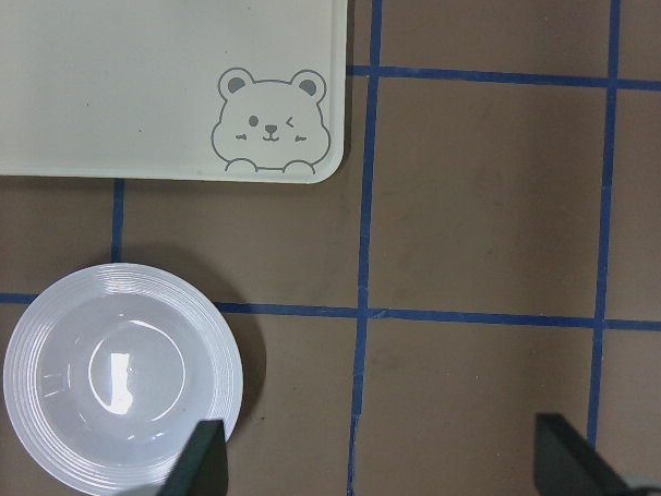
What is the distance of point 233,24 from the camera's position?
0.50 m

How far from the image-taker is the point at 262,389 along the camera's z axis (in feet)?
1.67

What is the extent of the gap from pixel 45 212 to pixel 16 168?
0.163 feet

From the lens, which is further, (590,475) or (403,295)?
(403,295)

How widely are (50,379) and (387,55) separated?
45.4cm

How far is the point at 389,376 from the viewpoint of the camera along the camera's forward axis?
1.669ft

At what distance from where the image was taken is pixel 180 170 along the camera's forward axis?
50.1 centimetres

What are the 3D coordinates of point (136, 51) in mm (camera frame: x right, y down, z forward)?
(-189, -192, 497)

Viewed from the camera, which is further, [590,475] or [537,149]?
[537,149]

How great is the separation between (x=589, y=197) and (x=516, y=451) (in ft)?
0.87

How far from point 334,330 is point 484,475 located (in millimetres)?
212

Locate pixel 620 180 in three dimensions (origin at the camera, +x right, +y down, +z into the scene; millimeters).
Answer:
(289, -68, 501)

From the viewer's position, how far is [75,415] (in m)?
0.50

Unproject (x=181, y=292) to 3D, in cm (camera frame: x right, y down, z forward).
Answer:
(-13.9, 4.2, 47.7)

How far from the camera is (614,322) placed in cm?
50.6

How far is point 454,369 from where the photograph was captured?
508 millimetres

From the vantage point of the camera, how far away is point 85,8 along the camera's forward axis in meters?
0.50

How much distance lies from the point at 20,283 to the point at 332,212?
318 millimetres

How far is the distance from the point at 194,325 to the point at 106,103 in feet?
0.77

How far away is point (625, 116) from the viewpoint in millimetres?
499
